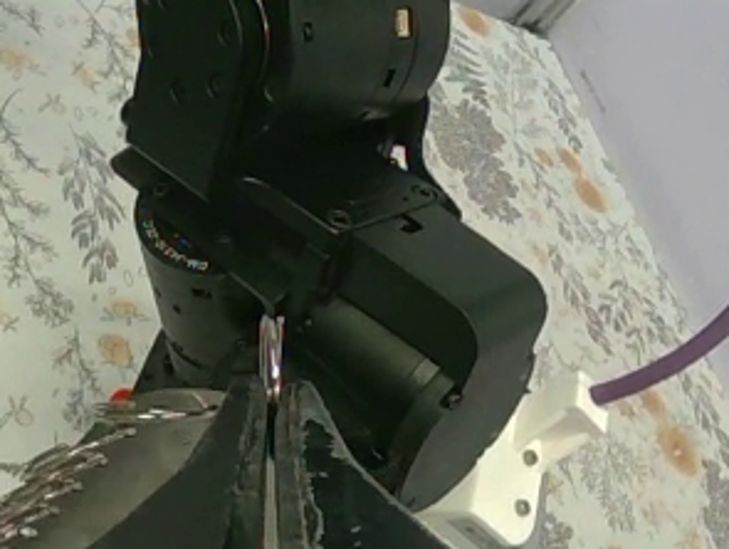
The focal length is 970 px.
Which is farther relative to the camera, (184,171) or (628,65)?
(628,65)

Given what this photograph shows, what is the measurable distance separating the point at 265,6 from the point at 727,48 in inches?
31.25

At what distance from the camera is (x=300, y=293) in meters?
0.25

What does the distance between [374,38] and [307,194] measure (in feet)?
0.14

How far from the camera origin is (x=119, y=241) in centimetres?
52.4

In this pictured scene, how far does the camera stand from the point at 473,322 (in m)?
0.23

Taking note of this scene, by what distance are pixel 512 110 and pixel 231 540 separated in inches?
33.79

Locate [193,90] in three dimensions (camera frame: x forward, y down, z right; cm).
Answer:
(23.9, -4.6, -4.3)

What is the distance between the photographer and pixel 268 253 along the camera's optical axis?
0.848 ft

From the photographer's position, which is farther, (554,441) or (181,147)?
(554,441)

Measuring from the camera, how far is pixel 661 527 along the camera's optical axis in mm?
673

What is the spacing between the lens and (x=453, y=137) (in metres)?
0.81

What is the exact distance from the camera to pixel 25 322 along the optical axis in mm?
457

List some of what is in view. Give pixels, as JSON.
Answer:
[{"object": "thin keyring", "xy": [270, 344]}]

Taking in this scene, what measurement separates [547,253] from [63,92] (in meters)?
0.41

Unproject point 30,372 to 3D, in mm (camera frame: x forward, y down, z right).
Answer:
(444, 46, -157)

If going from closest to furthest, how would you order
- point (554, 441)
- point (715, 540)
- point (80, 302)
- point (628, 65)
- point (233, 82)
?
point (233, 82)
point (554, 441)
point (80, 302)
point (715, 540)
point (628, 65)

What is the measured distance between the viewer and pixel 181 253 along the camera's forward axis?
0.890 ft
